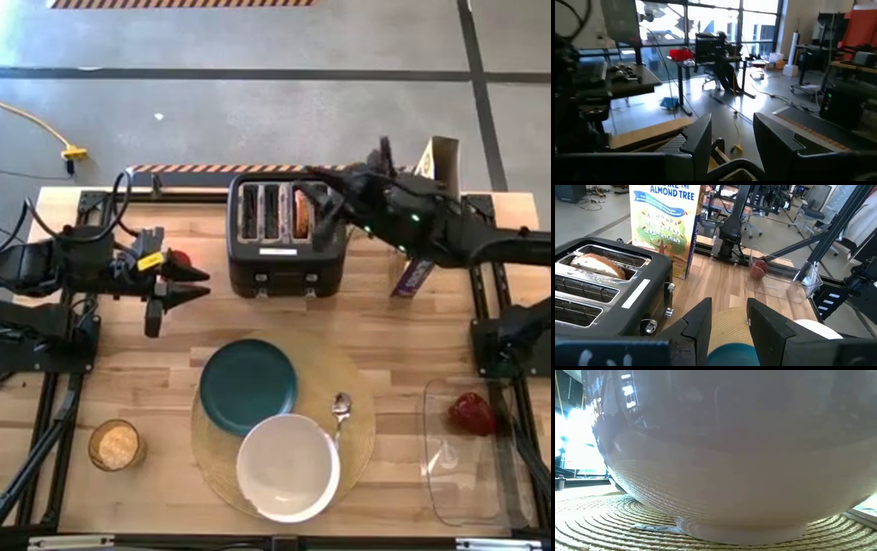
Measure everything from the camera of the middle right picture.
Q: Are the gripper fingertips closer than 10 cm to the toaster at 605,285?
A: no
